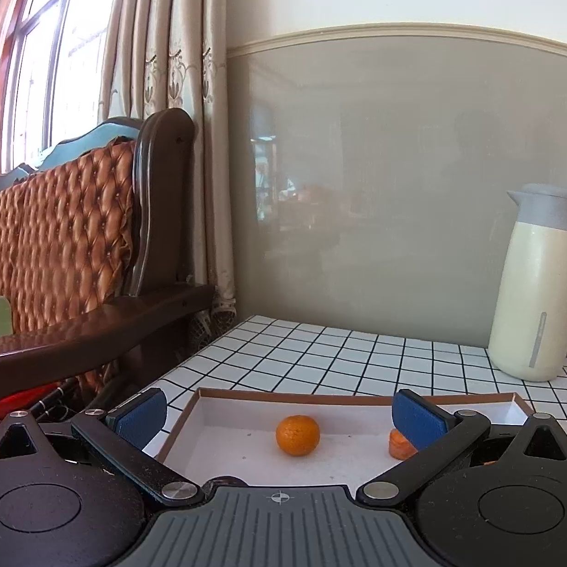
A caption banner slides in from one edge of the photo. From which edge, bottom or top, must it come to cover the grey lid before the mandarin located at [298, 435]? top
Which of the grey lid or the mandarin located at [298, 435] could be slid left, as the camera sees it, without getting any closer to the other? the mandarin
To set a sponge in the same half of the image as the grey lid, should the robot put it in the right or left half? right
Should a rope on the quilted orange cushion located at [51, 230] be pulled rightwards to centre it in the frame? yes
